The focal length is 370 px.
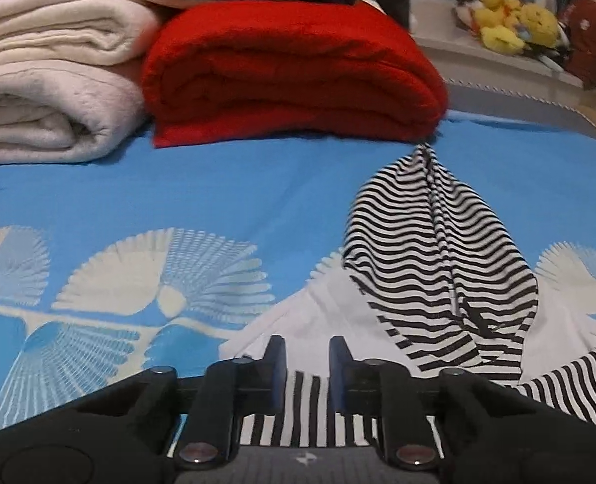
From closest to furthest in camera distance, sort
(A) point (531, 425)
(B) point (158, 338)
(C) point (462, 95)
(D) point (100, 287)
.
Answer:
(A) point (531, 425)
(B) point (158, 338)
(D) point (100, 287)
(C) point (462, 95)

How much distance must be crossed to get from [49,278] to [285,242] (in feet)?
1.02

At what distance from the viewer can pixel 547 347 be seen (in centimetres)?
32.1

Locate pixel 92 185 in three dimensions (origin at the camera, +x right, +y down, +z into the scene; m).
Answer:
(-0.349, -0.098, 0.555)

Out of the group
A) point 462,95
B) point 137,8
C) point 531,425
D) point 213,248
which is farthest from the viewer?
point 462,95

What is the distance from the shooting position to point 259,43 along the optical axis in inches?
20.60

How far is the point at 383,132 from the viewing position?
0.67 meters

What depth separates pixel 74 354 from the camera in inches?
12.39

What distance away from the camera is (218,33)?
0.51m

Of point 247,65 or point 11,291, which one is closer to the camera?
point 11,291

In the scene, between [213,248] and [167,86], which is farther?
[167,86]

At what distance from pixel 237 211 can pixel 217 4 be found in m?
0.41

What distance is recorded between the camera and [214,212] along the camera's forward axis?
0.50m

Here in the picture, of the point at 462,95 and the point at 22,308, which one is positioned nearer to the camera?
the point at 22,308

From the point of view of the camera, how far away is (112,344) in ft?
1.08

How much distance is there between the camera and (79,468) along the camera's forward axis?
4.7cm

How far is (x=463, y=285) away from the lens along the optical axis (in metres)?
0.38

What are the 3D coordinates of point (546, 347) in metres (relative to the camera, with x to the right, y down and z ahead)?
(0.268, 0.113, 0.321)

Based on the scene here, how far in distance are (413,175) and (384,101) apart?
169 millimetres

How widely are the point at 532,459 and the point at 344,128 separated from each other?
0.67m

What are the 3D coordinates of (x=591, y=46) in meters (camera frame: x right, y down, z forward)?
(1.063, -0.737, 0.889)

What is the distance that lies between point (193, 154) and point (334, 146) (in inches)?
9.94

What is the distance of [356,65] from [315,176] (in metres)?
0.20
